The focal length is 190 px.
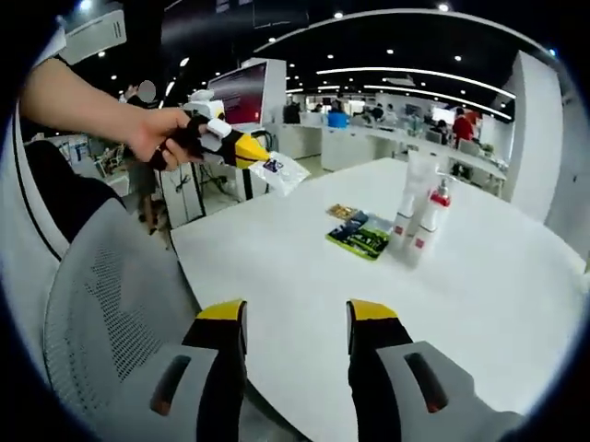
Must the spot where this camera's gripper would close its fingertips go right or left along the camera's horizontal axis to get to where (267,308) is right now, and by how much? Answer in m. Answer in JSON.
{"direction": "left", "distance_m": 0.051}

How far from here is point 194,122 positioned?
226 mm

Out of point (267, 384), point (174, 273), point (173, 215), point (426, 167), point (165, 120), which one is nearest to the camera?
point (267, 384)

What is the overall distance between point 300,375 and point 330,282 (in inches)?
6.03

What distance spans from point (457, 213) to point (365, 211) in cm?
35.7

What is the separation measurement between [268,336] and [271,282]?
0.094m

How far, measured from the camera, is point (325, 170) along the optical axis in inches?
125.53

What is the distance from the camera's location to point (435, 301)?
23.2 centimetres

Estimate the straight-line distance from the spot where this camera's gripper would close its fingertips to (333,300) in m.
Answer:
0.151

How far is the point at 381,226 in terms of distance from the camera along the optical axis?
419mm

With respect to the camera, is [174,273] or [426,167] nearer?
[426,167]

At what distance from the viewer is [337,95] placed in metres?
4.750

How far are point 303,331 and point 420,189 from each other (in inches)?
11.24

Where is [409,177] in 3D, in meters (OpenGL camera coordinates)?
(0.196, 0.071, -0.294)

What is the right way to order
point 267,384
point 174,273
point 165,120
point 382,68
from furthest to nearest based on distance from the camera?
1. point 382,68
2. point 174,273
3. point 165,120
4. point 267,384

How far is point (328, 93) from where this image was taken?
4871 mm

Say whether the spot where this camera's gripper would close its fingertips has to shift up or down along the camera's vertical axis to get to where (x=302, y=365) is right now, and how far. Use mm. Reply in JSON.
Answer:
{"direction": "down", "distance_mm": 113}

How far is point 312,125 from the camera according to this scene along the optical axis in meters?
3.079

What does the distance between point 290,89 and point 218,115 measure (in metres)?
5.696

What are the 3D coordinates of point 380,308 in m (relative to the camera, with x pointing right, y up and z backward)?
(0.042, -0.046, -0.085)

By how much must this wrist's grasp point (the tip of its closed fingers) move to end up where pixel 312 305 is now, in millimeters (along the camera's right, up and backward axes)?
(11, -67, -125)

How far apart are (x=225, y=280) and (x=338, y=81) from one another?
6199 mm

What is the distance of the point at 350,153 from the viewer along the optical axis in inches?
109.12

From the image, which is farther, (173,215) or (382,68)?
(382,68)

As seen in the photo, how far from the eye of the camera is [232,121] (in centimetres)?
61.0

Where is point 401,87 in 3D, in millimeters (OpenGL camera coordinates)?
(3045, 3815, -4124)
